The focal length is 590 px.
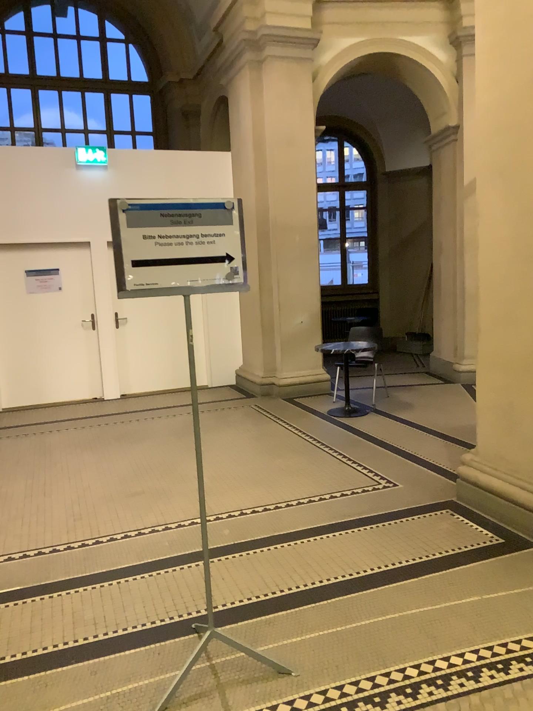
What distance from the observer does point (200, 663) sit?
2225mm

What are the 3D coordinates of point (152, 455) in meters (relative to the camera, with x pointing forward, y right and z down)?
(4.88, -0.93, 0.89)

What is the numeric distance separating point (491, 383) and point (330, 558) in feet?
4.60

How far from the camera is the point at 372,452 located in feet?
15.4

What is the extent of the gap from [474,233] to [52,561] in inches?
120

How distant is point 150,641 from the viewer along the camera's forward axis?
239cm

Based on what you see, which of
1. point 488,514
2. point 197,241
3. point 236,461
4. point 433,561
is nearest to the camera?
point 197,241

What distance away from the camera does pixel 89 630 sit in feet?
8.16

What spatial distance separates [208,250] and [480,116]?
2.10m

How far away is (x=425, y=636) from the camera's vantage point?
2334 mm

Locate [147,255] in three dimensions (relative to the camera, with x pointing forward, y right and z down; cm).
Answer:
(200, -40, -31)

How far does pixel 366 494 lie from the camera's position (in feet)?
12.7

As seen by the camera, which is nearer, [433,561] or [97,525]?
[433,561]

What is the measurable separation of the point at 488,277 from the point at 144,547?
8.10 ft

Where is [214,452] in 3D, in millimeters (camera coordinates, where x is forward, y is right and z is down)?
(4941, -432, 880)

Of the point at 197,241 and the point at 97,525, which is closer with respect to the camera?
the point at 197,241

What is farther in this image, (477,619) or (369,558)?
(369,558)

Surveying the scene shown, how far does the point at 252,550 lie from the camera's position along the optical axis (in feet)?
10.3

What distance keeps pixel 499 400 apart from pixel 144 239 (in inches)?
92.7

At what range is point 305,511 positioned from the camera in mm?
3646

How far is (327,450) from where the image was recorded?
4.88 m

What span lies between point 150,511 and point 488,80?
3.20 m

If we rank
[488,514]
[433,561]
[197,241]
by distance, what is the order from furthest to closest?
[488,514] > [433,561] > [197,241]
